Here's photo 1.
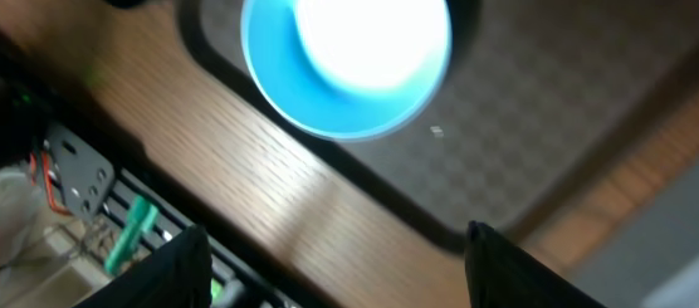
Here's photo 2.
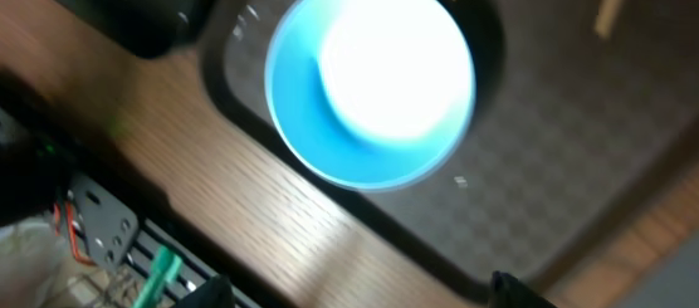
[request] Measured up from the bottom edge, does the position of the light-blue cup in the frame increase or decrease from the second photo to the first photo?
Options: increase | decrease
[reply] increase
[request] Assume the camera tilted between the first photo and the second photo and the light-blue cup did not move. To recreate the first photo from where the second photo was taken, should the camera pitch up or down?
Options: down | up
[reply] down
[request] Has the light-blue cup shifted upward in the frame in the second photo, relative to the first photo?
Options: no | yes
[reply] no
